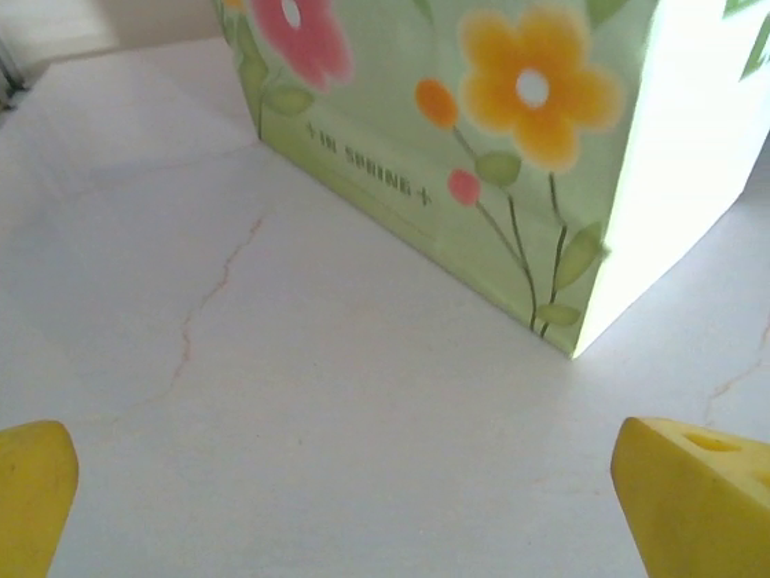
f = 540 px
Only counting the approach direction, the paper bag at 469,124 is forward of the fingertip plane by 0.09 m.
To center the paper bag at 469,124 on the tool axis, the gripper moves 0.04 m to the right and 0.04 m up.
